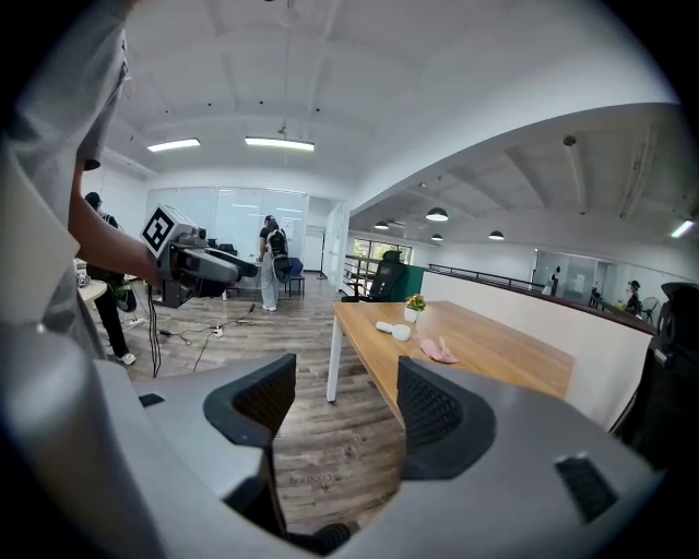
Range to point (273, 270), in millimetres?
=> 2563 millimetres
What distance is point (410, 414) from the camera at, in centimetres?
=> 7.7 centimetres
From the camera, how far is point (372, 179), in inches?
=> 118.3 inches
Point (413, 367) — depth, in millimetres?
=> 86 millimetres
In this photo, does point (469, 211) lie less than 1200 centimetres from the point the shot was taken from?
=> yes
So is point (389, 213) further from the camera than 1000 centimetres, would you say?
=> no
